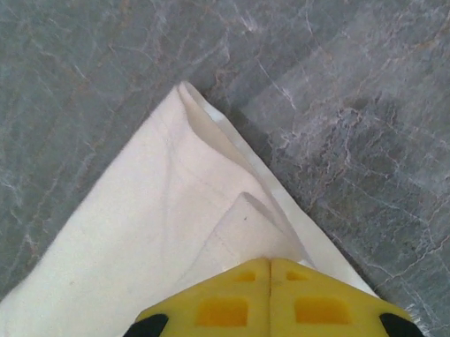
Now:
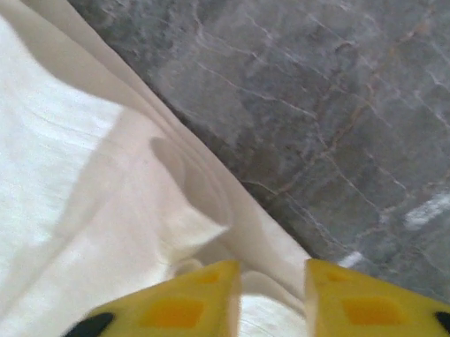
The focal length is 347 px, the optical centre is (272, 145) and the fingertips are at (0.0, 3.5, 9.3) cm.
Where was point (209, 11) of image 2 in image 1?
[356, 145]
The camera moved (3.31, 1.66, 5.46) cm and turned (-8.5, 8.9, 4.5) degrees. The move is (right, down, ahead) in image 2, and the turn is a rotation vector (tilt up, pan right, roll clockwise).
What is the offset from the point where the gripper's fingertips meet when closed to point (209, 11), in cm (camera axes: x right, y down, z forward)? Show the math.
In image 1: (356, 145)
Lens distortion: small
With the camera's turn undone = (356, 145) rotated by (8.5, -8.9, -4.5) degrees = (299, 89)
Parallax in x = 299 − 209 = 90 px
Pixels from centre = 299 − 272 = 27 px
Depth = (focal length × move right − pixels from centre × move ahead) ÷ parallax = (347 × 3.31 − 27 × 5.46) ÷ 90 = (1148.57 − 147.42) ÷ 90 = 1001.15 ÷ 90 = 11.1 cm
Right of the camera = (x − centre x) × depth ÷ focal length = (209 − 272) × 11.1 ÷ 347 = -2.0 cm
Down from the camera = (y − centre y) × depth ÷ focal length = (11 − 145) × 11.1 ÷ 347 = -4.3 cm
Offset = (right, down, depth) − fingertips = (-2.0, -4.3, 11.1) − (0.0, 3.5, 9.3) = (-2.0, -7.8, 1.8) cm
If I closed now, would that point be between the fingertips? no
